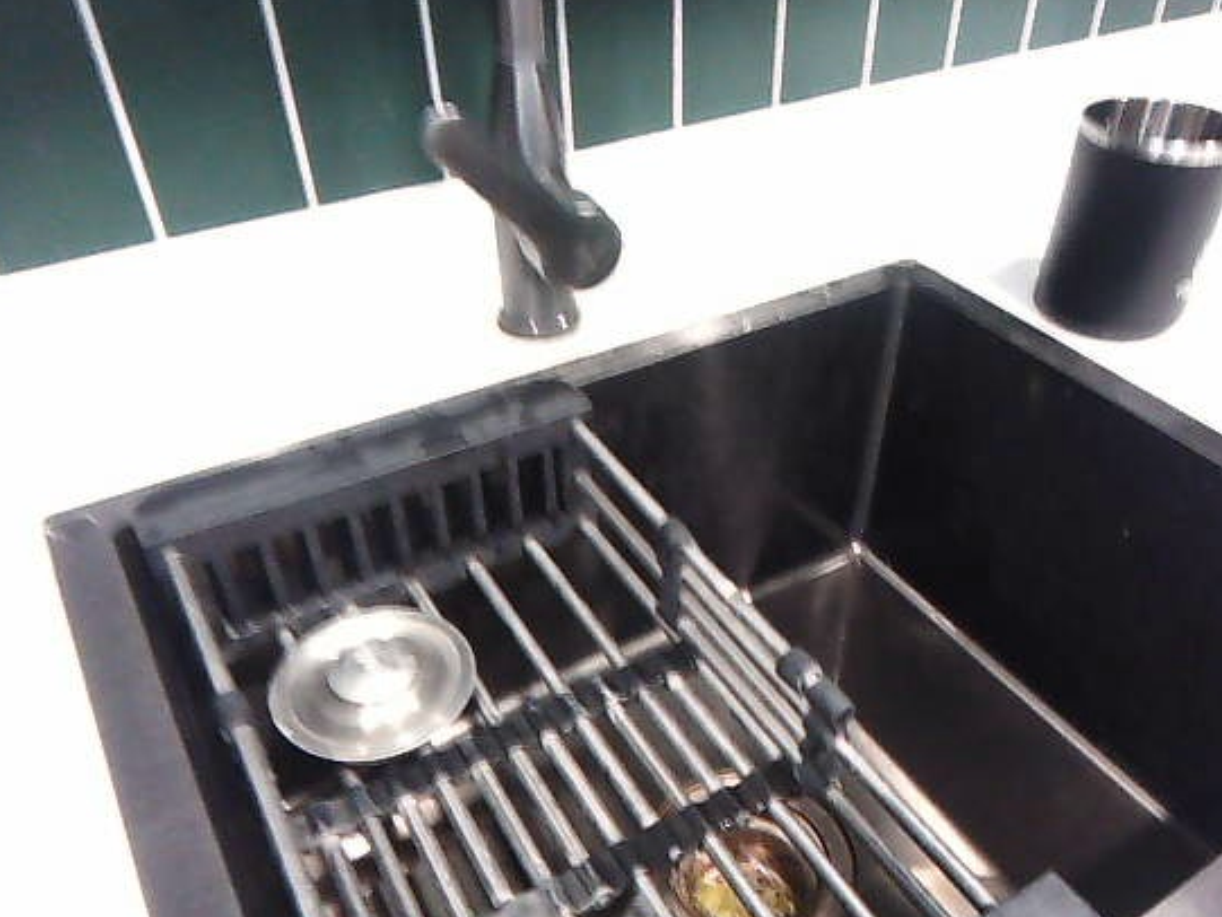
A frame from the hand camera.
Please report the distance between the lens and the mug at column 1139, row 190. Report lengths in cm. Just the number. 52.3
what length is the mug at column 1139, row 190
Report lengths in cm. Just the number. 13.3
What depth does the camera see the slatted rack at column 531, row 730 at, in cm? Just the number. 44.7
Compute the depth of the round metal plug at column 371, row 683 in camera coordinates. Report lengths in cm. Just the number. 44.3
